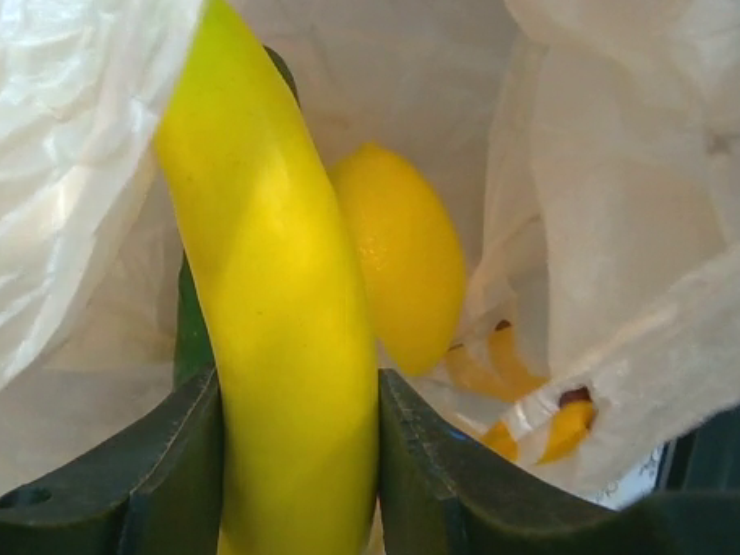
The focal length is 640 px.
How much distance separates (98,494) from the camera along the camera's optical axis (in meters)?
0.071

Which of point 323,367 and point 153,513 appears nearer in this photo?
point 153,513

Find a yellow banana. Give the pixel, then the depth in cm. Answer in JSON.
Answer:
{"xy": [273, 283], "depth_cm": 11.1}

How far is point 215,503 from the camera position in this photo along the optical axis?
0.116 metres

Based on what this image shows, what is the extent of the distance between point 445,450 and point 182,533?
40 mm

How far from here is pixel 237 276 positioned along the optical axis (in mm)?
112

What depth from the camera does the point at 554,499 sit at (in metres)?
0.075

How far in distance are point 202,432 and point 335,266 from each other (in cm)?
3.7

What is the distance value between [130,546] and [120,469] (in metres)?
0.022

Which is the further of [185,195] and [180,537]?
[185,195]

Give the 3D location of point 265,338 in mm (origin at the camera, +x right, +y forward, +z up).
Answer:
(-19, 112, -11)

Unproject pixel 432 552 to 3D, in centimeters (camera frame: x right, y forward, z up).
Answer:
(0.7, 7.6, -3.3)

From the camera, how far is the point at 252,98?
11.3cm

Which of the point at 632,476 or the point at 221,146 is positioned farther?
the point at 632,476

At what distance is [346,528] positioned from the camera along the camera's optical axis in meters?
0.122

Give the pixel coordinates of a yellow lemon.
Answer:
[401, 257]

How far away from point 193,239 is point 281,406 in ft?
0.113

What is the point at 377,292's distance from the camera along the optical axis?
20.8 centimetres

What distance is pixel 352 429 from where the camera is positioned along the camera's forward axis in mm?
118
